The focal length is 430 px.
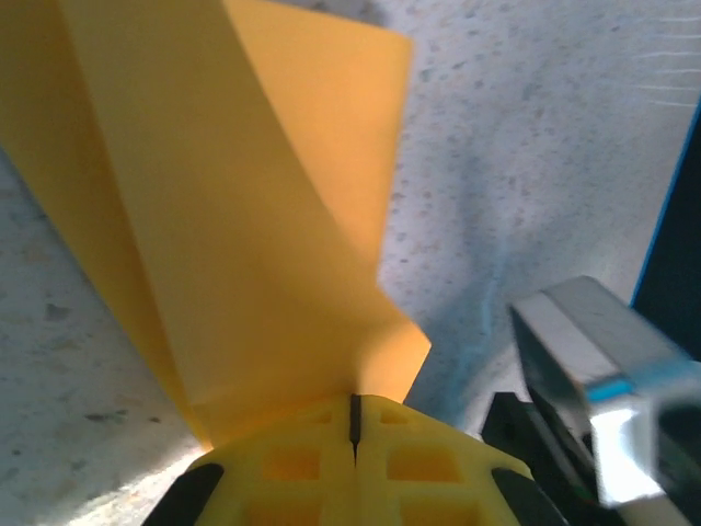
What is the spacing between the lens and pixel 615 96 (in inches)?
8.89

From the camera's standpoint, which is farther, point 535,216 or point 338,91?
point 535,216

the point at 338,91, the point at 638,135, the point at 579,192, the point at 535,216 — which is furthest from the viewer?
the point at 638,135

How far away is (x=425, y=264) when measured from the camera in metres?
0.137

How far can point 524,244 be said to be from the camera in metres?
0.194

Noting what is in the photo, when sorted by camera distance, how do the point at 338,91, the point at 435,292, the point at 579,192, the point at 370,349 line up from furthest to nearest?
the point at 579,192, the point at 435,292, the point at 370,349, the point at 338,91

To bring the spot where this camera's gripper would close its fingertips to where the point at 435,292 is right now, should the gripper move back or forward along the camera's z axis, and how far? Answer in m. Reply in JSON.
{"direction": "forward", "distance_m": 0.055}

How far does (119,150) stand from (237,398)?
0.182 feet

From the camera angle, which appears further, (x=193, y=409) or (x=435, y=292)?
(x=435, y=292)

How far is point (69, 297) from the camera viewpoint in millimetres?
65

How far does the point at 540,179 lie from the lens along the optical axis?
0.609 ft

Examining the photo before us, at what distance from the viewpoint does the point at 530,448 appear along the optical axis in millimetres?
141

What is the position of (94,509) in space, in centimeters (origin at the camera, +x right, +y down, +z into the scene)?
(-4.8, 4.6, 7.9)

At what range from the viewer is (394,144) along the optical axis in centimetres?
10.7

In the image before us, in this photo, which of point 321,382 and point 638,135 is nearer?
point 321,382

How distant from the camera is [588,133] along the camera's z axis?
213 millimetres

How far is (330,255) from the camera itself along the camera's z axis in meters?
0.099

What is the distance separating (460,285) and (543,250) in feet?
0.267

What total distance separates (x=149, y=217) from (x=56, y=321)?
0.069 feet

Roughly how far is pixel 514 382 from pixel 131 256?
0.774 ft

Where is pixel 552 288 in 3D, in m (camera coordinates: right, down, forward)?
(0.054, 0.007, 0.113)

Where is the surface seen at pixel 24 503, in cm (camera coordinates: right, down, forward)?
(-5.3, 4.0, 6.9)

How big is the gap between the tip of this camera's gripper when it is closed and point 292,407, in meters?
0.018

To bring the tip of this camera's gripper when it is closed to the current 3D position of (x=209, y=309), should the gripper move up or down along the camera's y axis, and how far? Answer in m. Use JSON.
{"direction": "up", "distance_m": 0.025}

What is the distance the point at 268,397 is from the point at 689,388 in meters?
0.086

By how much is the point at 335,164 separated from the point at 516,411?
114mm

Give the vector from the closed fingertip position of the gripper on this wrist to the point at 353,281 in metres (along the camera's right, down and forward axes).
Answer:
(-0.001, -0.030, 0.014)
